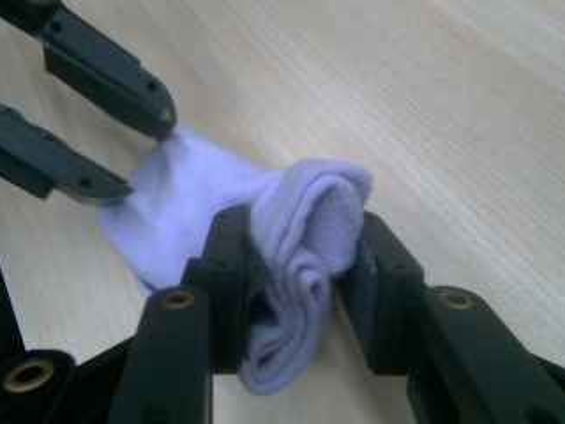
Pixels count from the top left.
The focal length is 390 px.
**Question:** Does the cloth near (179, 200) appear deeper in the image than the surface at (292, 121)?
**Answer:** no

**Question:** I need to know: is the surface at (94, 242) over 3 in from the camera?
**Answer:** yes

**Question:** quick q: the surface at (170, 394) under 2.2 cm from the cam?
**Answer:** no

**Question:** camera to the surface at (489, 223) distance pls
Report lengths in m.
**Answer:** ~0.111 m

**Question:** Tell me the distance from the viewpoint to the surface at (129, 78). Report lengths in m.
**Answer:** ~0.101 m

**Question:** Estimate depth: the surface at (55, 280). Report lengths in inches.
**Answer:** ~5.4 in

